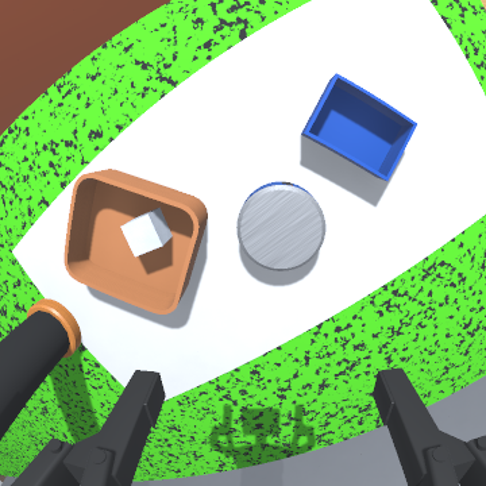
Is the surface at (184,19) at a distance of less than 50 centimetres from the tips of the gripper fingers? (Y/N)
Y
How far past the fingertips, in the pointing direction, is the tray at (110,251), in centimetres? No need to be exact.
24
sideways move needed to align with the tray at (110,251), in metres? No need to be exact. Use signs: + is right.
-0.18
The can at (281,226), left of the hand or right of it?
right
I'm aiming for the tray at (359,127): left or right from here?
right
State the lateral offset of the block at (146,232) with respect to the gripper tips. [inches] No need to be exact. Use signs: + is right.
-5
